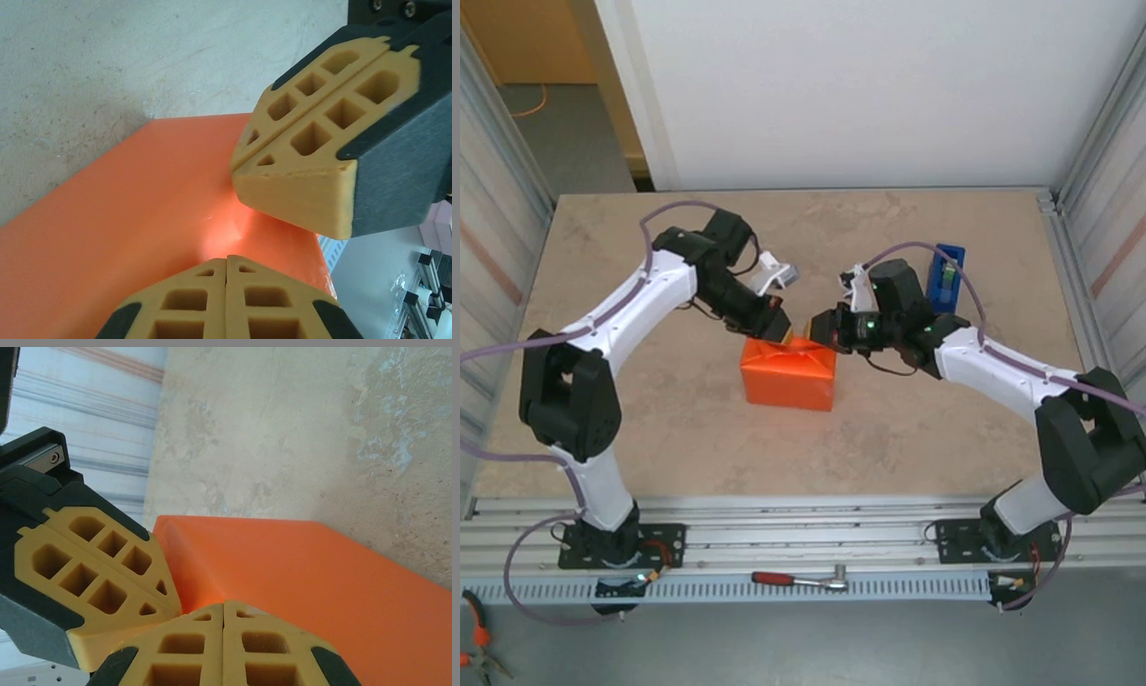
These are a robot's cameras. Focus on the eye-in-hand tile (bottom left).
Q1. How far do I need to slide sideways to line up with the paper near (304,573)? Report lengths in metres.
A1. right 0.038 m

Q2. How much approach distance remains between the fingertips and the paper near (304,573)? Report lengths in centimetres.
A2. ~4.2 cm

